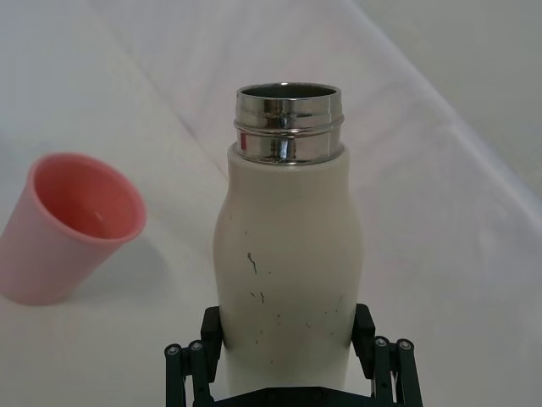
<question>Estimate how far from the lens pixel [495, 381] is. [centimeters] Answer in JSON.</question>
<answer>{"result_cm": 42.2}</answer>
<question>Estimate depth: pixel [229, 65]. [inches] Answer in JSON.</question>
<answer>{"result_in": 19.7}</answer>
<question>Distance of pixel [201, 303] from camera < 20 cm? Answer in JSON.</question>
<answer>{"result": false}</answer>
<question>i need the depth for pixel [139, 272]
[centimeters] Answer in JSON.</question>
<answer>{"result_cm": 29.3}</answer>
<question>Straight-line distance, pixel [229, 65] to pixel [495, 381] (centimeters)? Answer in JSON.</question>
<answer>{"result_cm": 56.5}</answer>
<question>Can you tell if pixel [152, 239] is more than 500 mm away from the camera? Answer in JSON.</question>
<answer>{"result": false}</answer>
